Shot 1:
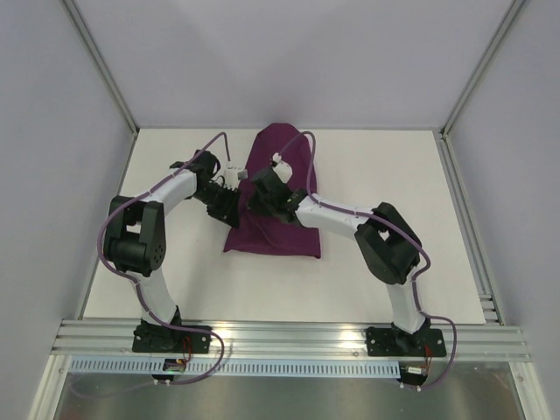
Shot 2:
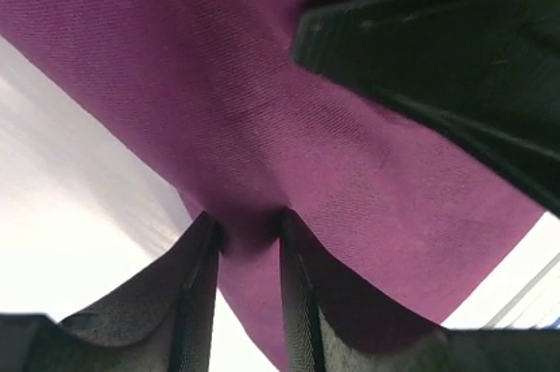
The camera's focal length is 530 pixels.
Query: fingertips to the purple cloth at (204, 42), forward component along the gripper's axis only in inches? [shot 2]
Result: 0.7 inches
